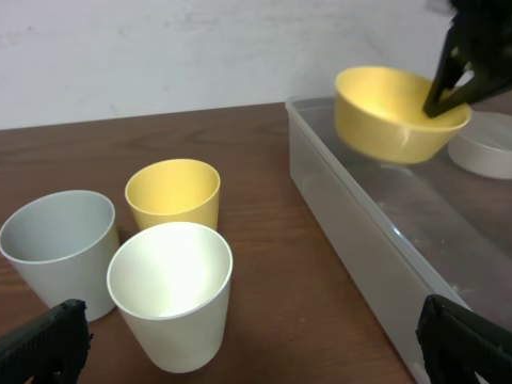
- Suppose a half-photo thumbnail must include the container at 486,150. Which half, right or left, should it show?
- right
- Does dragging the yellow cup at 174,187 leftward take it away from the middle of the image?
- yes
